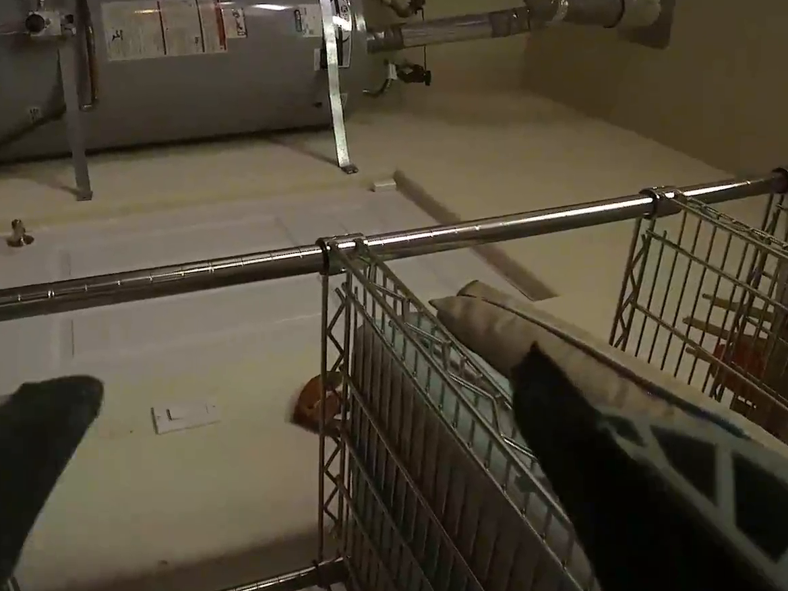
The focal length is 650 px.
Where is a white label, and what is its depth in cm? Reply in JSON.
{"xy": [143, 30], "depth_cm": 200.5}
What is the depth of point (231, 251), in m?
1.70
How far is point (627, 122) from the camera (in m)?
2.59
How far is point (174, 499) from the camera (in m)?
0.94
